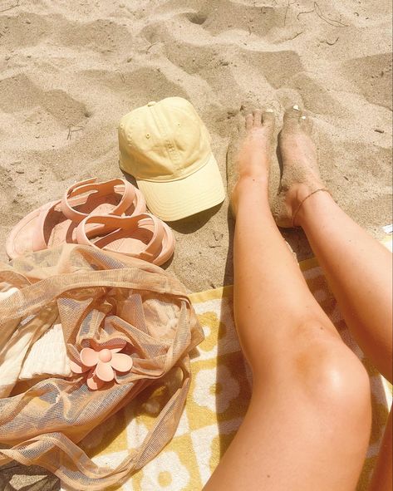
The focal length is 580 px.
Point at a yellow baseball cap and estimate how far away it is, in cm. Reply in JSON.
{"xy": [170, 158], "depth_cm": 100.1}
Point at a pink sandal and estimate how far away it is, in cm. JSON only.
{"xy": [71, 214], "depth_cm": 95.8}
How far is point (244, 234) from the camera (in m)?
0.930
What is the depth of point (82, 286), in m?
0.817
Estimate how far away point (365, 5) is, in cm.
122.0
